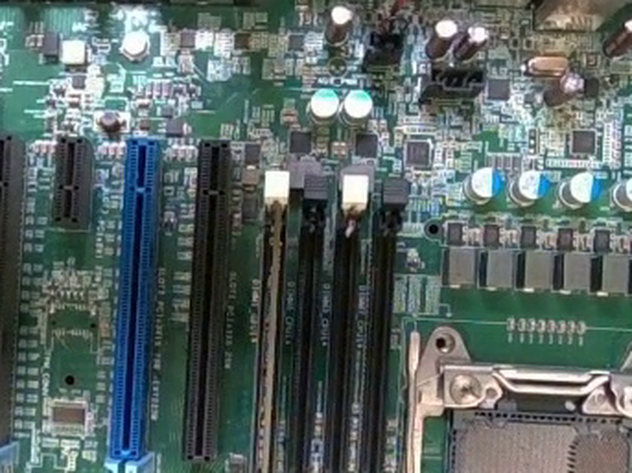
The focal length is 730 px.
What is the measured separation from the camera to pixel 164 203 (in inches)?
8.26

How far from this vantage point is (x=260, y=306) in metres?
0.206

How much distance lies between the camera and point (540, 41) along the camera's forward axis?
223mm

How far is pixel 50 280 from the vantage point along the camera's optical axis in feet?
0.670

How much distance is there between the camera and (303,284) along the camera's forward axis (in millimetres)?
206

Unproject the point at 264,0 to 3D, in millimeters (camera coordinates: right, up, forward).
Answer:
(-16, 68, 219)

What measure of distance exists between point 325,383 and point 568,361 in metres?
0.068

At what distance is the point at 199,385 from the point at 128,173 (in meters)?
0.062

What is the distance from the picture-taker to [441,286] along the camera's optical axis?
0.695 feet

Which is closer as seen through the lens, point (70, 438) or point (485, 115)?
point (70, 438)

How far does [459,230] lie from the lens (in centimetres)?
21.4

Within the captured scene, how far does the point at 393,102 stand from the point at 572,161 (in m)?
0.053

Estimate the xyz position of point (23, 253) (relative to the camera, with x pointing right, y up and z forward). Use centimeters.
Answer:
(-8.6, -0.4, 20.5)

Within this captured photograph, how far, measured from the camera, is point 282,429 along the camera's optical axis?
0.202m

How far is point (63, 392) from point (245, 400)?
5.3 cm

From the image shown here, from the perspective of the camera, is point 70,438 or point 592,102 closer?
point 70,438

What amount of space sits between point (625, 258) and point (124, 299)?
137 millimetres

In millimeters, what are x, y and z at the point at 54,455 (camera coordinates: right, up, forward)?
(-76, -63, 198)

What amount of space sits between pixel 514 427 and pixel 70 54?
6.54 inches

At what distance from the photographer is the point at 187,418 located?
19.6 cm
